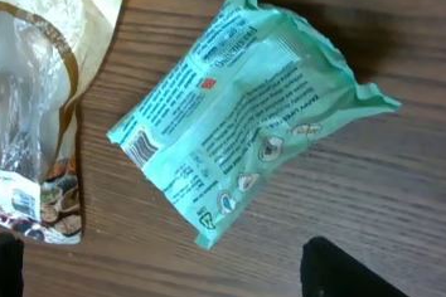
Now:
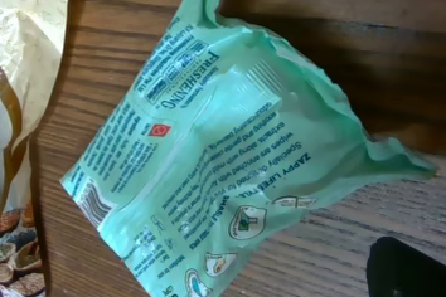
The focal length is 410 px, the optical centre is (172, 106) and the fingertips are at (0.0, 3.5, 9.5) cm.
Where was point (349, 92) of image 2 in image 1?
[345, 54]
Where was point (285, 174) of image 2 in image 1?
[301, 109]
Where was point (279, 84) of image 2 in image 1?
[299, 48]
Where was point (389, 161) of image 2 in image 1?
[370, 99]
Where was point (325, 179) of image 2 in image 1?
[328, 111]
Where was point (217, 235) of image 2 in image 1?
[249, 157]
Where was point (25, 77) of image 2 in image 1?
[85, 47]
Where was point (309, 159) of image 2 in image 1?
[318, 98]
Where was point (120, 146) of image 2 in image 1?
[175, 97]
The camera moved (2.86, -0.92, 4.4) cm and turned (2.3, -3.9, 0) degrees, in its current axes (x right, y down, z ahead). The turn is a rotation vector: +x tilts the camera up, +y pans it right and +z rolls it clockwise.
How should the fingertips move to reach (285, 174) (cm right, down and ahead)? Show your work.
Same point in image 1: (301, 109)
Lens distortion: small
Without the rotation = (301, 109) rotated by (-2.3, 3.9, 0) degrees = (333, 126)
Shift in x = 333 − 285 = 48 px
Pixels from centre = 333 − 172 = 161 px
Depth = (focal length × move right − pixels from centre × move ahead) / shift = (410 × 2.86 − 161 × 4.4) / 48 = (1172.6 − 708.4) / 48 = 464.2 / 48 = 9.7 cm
Right of the camera = (x − centre x) × depth / focal length = (285 − 172) × 9.7 / 410 = 2.7 cm
Down from the camera = (y − centre y) × depth / focal length = (174 − 106) × 9.7 / 410 = 1.6 cm
Offset = (right, down, depth) − fingertips = (2.7, 1.6, 9.7) − (0.0, 3.5, 9.5) = (2.7, -1.9, 0.2) cm
If I closed now, would that point be between the fingertips? maybe
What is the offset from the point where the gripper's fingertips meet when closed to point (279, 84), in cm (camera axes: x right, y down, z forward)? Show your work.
Same point in image 1: (299, 48)
Lens distortion: small
Without the rotation = (299, 48) rotated by (-2.3, 3.9, 0) degrees = (330, 64)
Shift in x = 330 − 279 = 51 px
Pixels from centre = 330 − 172 = 158 px
Depth = (focal length × move right − pixels from centre × move ahead) / shift = (410 × 2.86 − 158 × 4.4) / 51 = (1172.6 − 695.2) / 51 = 477.4 / 51 = 9.4 cm
Right of the camera = (x − centre x) × depth / focal length = (279 − 172) × 9.4 / 410 = 2.5 cm
Down from the camera = (y − centre y) × depth / focal length = (84 − 106) × 9.4 / 410 = -0.5 cm
Offset = (right, down, depth) − fingertips = (2.5, -0.5, 9.4) − (0.0, 3.5, 9.5) = (2.5, -4.0, -0.1) cm
If I closed now, would that point be between the fingertips? no
